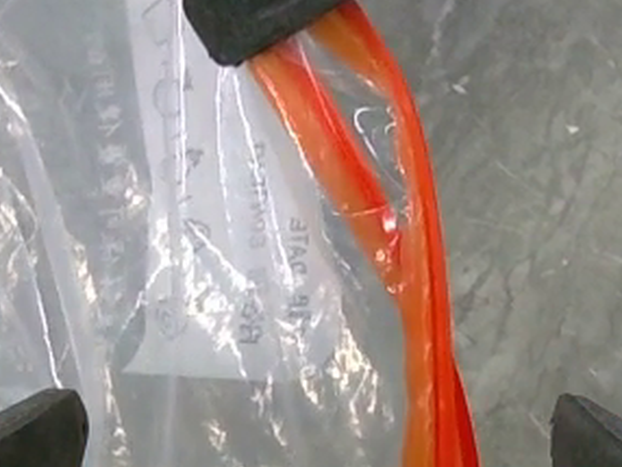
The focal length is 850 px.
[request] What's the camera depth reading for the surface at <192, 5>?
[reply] 14.3 cm, roughly.
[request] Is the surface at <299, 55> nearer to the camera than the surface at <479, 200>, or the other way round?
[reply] Looks like the surface at <299, 55>.
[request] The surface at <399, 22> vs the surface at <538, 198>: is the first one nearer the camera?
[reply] no
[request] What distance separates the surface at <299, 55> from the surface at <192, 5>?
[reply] Approximately 1.9 cm.
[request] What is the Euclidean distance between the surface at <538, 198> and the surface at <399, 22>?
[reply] About 15.2 cm apart.
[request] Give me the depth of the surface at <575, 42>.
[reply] Its depth is about 45.9 cm.
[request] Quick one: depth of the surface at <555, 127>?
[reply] Looks like 43.0 cm.
